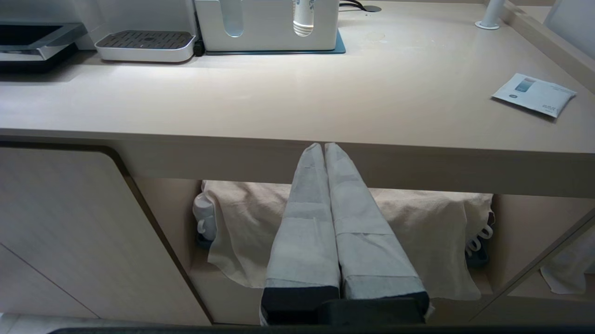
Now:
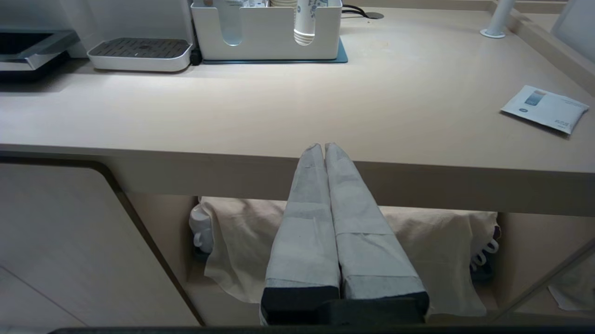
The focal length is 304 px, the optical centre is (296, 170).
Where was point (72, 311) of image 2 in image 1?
[80, 298]
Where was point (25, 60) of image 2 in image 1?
[37, 50]
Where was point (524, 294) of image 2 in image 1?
[516, 277]
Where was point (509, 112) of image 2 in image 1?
[500, 98]
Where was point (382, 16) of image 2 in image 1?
[379, 9]
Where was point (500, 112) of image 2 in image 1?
[491, 98]
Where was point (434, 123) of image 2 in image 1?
[427, 108]
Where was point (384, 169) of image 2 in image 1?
[379, 150]
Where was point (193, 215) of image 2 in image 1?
[197, 203]
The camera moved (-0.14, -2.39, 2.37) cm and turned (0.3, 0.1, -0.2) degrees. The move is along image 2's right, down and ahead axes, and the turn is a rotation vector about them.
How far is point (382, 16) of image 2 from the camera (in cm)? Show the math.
Same point in image 1: (379, 9)
Lens distortion: small
With the camera's turn undone = (379, 9) rotated by (-0.3, -0.1, 0.2) degrees = (379, 11)
Disparity in y = 11 - 16 = -5 px, too small to triangulate
Depth ≈ 83.9 cm
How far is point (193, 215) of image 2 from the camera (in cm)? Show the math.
Same point in image 1: (197, 203)
Lens distortion: small
With the camera's turn undone = (197, 203) rotated by (-0.3, -0.1, 0.2) degrees = (196, 204)
Disparity in y = 204 - 215 = -11 px
Pixels from centre = 204 - 170 = 34 px
Depth = (focal length * move down - pixels from centre * move ahead) / disparity = (304 * (-2.39) - 34 * 2.37) / (-11) = (-726.56 - 80.58) / (-11) = -807.14 / (-11) = 73.4 cm
